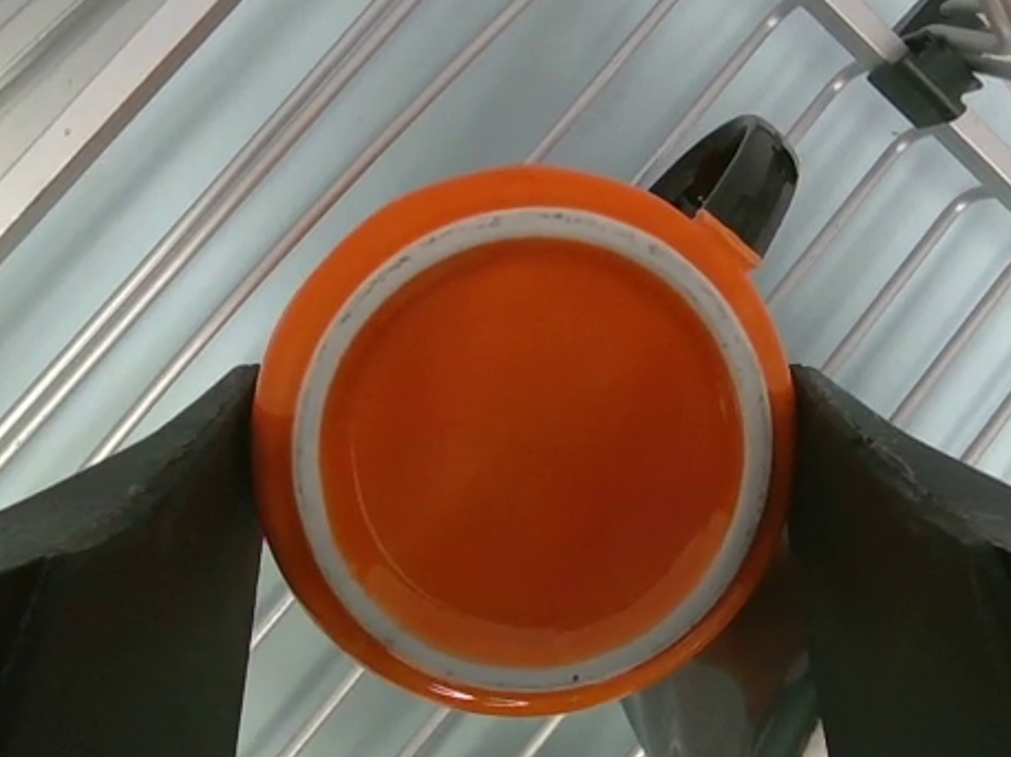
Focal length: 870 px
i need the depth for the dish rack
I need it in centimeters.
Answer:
23.1
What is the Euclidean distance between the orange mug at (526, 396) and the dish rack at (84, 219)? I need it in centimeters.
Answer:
16.5
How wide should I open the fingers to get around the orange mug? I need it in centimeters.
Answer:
7.7
